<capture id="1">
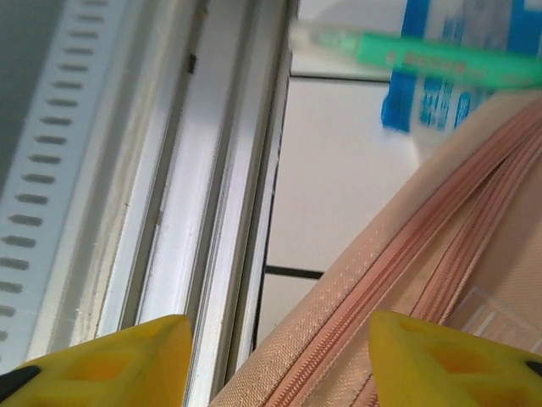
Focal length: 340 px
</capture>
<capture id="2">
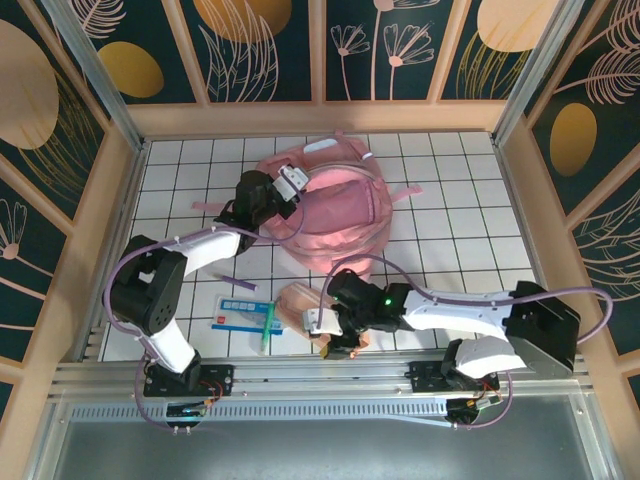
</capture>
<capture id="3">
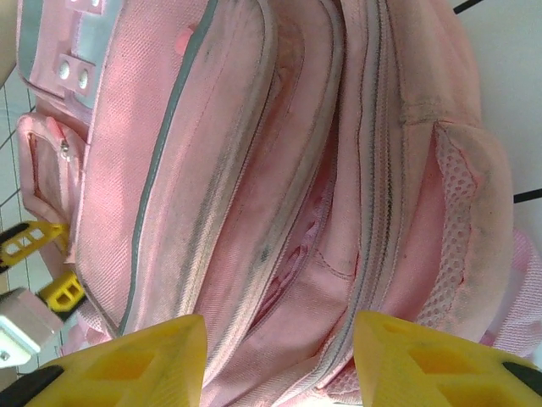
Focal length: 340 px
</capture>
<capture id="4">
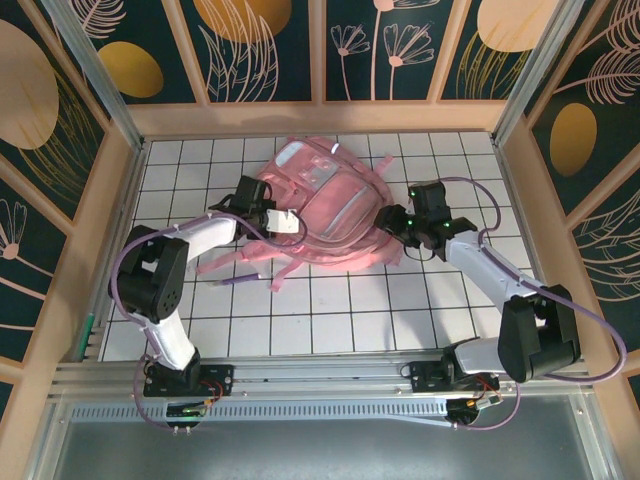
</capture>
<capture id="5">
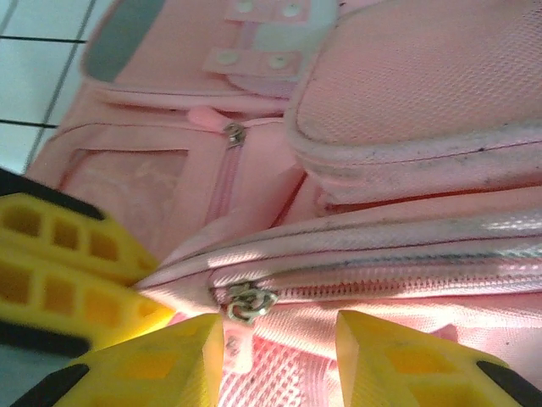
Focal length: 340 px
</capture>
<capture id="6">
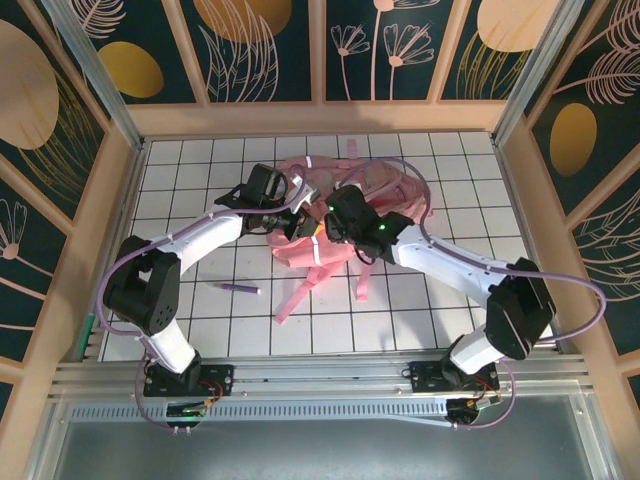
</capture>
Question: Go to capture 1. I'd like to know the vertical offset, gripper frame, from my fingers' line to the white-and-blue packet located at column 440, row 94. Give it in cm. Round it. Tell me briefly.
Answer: 5 cm up in the tool frame.

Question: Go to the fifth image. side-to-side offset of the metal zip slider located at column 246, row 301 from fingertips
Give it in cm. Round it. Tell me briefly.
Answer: Something like 1 cm left.

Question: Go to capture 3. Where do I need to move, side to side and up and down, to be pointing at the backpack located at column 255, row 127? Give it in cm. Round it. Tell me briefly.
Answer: Jog 1 cm left and 4 cm up.

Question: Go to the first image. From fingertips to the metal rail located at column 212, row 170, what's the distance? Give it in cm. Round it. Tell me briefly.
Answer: Roughly 9 cm.

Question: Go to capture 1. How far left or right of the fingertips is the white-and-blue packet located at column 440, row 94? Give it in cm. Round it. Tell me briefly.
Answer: 8 cm right, approximately.

